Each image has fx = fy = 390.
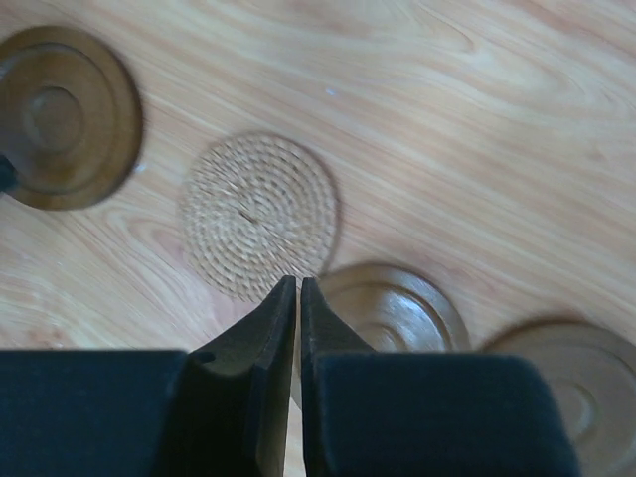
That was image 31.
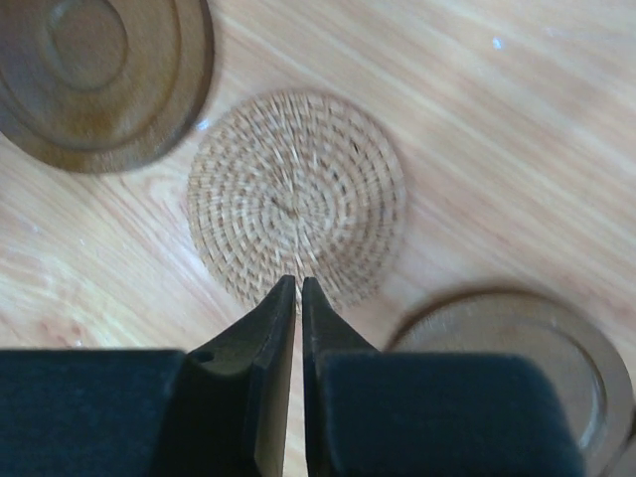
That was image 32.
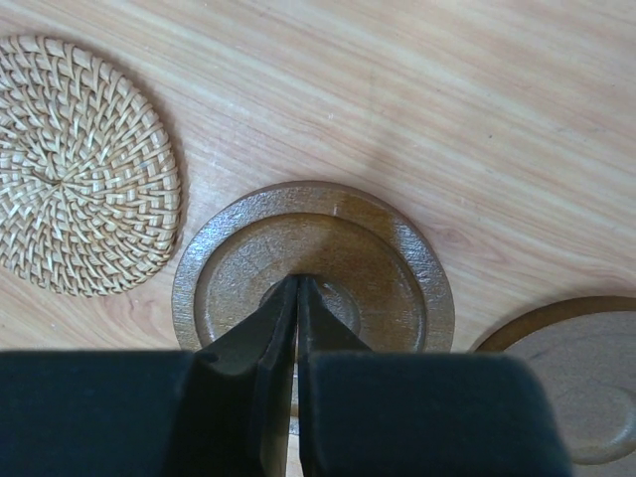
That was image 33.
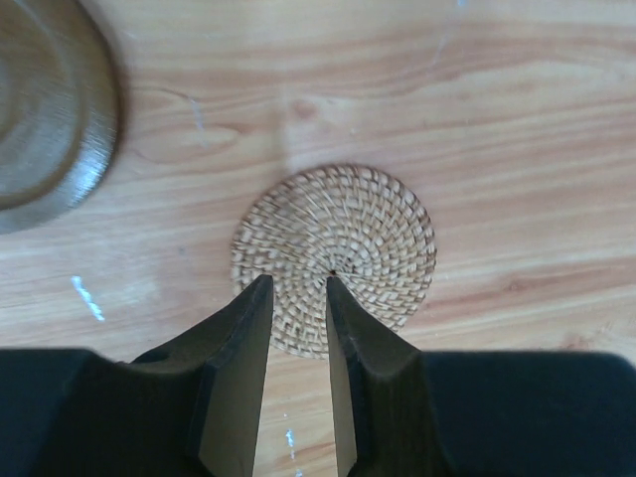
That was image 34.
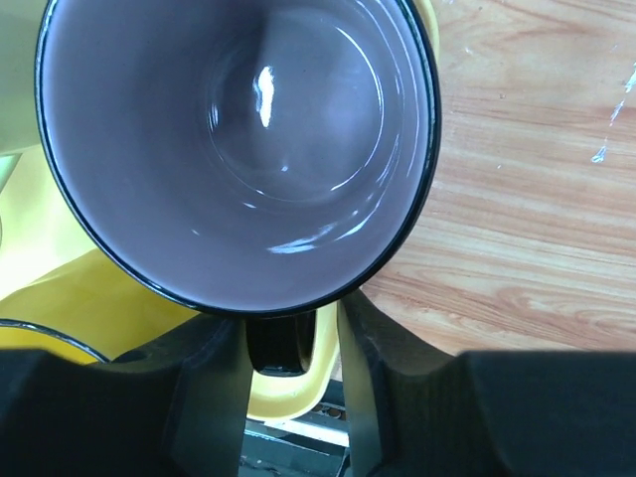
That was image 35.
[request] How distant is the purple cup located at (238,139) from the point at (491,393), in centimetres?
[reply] 12.2 cm.
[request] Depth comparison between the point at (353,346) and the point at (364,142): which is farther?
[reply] The point at (364,142).
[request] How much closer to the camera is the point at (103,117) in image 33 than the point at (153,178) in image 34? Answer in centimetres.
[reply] 3.4 cm.
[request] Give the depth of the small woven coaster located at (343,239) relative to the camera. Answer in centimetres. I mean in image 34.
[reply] 19.7 cm.
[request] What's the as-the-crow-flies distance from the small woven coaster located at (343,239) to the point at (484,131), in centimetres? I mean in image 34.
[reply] 8.8 cm.
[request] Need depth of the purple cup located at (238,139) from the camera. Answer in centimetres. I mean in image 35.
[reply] 13.6 cm.
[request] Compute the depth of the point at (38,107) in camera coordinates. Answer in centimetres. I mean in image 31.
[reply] 23.6 cm.
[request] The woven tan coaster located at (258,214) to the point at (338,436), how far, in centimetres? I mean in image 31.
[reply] 20.3 cm.
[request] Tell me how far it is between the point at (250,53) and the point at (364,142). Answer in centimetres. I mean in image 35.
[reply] 4.8 cm.
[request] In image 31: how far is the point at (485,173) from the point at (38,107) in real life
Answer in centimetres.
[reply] 27.0 cm.
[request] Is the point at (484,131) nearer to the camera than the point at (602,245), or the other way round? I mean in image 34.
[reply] The point at (484,131).
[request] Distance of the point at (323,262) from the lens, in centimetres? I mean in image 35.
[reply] 10.1 cm.
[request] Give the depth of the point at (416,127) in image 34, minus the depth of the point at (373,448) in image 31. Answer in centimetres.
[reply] 15.5 cm.
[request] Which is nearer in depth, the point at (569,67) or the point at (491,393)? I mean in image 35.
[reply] The point at (491,393).
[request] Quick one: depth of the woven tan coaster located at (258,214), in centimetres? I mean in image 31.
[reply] 22.8 cm.
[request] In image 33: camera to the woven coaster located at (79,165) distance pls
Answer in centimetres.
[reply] 14.3 cm.
